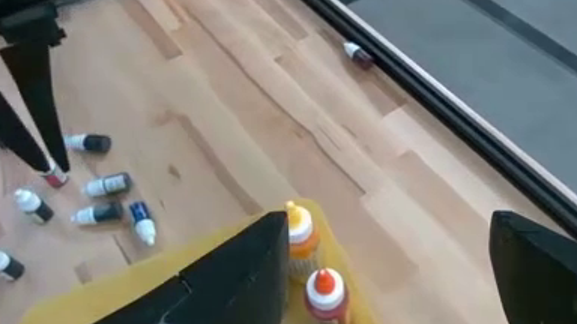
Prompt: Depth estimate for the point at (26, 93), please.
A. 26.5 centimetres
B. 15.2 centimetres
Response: A.

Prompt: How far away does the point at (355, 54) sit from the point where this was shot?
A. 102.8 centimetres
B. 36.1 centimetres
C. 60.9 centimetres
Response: C.

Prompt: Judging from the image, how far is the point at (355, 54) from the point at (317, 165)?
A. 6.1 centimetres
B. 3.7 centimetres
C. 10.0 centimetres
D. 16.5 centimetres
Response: D.

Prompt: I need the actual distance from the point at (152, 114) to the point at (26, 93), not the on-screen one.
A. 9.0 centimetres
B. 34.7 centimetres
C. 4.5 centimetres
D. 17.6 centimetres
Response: B.

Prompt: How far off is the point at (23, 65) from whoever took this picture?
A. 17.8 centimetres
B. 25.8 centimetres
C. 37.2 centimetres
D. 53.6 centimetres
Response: B.

